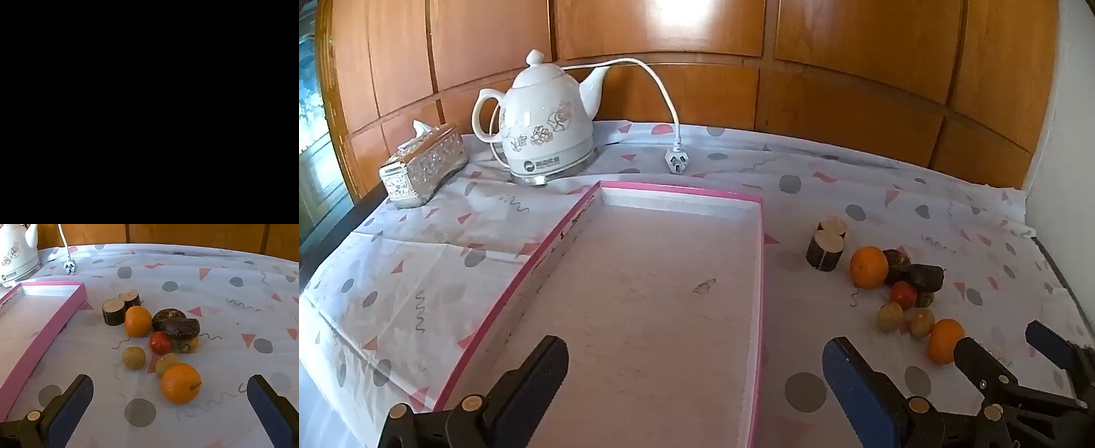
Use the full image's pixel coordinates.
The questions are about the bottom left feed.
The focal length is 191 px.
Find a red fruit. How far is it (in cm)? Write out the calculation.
Pixel: (160, 342)
Endpoints: (152, 351), (168, 336)
Size in the image = sqrt((168 - 152)**2 + (351 - 336)**2) = 22 px
Real size ~ 2.6 cm
Depth = focal length * real size / size in the image = 191 * 2.6 / 22 = 22.6 cm
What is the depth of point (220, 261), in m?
0.452
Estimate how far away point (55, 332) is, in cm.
23.3
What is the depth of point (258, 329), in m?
0.271
